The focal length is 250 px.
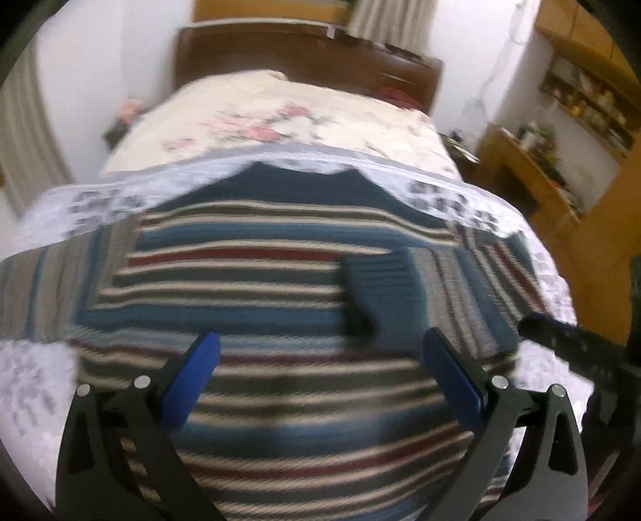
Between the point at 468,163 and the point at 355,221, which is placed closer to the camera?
the point at 355,221

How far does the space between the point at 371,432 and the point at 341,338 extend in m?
0.091

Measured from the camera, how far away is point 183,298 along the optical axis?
0.650 ft

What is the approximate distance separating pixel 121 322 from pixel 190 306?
0.088m

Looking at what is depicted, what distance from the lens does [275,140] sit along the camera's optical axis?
83.4cm

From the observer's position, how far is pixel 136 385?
2.39 inches

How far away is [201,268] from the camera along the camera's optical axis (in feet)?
0.711

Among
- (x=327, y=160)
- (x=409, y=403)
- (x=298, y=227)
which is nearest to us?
(x=409, y=403)

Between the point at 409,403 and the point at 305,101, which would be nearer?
the point at 409,403

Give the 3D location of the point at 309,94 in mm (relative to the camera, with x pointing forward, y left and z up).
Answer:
(1137, 74, 940)

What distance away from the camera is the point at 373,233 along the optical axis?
0.270 meters

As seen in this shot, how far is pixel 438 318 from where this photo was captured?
250 millimetres

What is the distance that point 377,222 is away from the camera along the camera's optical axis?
283 mm

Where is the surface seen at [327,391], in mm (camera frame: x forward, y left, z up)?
(182, -4, -104)

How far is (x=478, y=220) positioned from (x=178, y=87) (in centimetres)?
184.4

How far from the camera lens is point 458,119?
62.57 inches

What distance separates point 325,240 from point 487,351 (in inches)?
8.99
